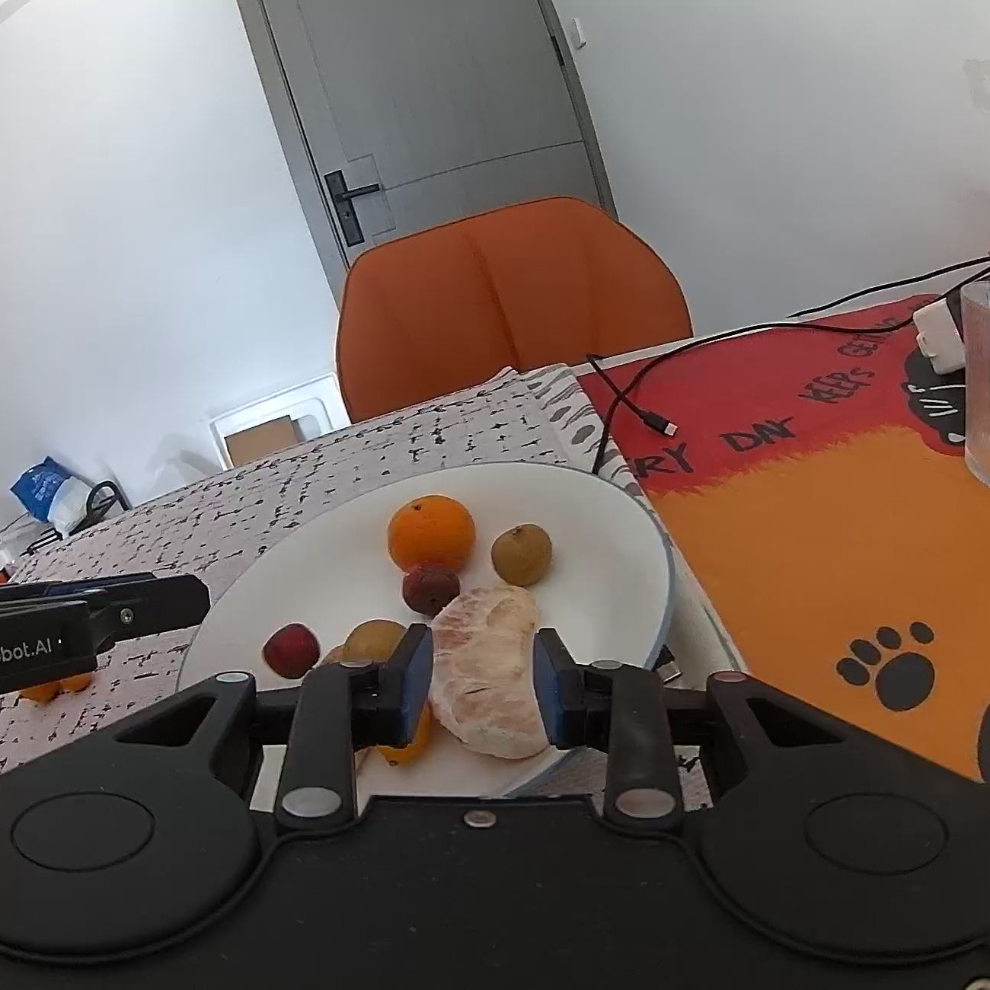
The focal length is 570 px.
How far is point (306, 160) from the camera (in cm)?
137.2
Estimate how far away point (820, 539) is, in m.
0.234
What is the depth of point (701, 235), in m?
1.094
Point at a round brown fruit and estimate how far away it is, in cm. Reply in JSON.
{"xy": [427, 589], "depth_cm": 24.5}
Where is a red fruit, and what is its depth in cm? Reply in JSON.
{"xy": [292, 651], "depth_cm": 23.0}
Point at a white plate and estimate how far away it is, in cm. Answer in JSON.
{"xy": [605, 592], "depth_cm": 21.6}
